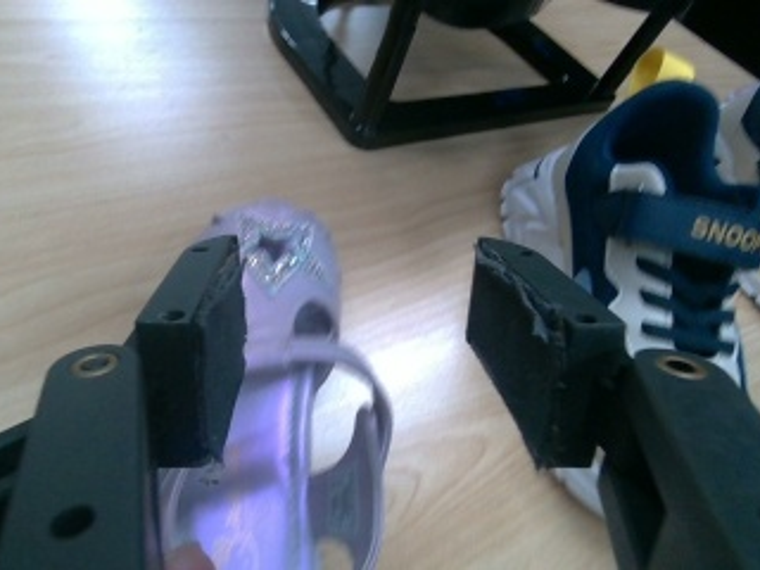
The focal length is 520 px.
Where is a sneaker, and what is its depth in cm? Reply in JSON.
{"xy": [621, 207], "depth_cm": 21.3}
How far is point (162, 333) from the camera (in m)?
0.08
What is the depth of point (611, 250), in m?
0.22
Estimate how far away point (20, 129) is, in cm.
26.4
